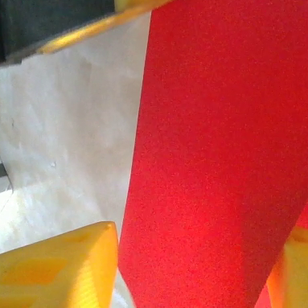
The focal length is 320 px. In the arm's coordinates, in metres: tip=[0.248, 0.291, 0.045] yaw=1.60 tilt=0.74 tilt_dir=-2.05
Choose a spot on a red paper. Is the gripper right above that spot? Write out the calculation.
Red paper: at (253, 107)
Spot straight below the gripper: (243, 205)
Offset right in the picture ~ 0.003 m
Offset up in the picture ~ 0.036 m
Picture right, in the arm's axes = (cos(yaw), sin(yaw)) = (cos(1.60), sin(1.60)) = (-0.029, 1.000)
Picture up, in the arm's axes = (-sin(yaw), cos(yaw)) = (-1.000, -0.029)
Move = offset right * picture right + offset up * picture up = 0.003 * (-0.029, 1.000) + 0.036 * (-1.000, -0.029) = (-0.036, 0.002) m
Target = tip + move = (0.248, 0.291) + (-0.036, 0.002) = (0.212, 0.293) m
Length of the move = sqrt((-0.036)**2 + 0.002**2) = 0.036 m
Lined up (within 0.02 m)? 0.036 >= 0.02, so no
